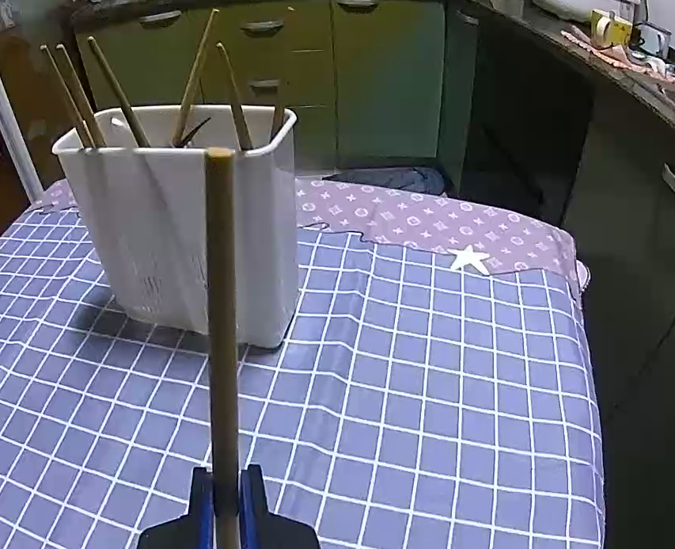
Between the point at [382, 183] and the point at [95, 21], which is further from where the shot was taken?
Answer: point at [382, 183]
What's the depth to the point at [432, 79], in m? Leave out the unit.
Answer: 1.69
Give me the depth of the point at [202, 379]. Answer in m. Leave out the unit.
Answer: 0.32
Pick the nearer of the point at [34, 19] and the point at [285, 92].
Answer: point at [34, 19]
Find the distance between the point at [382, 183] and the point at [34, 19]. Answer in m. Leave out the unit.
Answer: 1.36
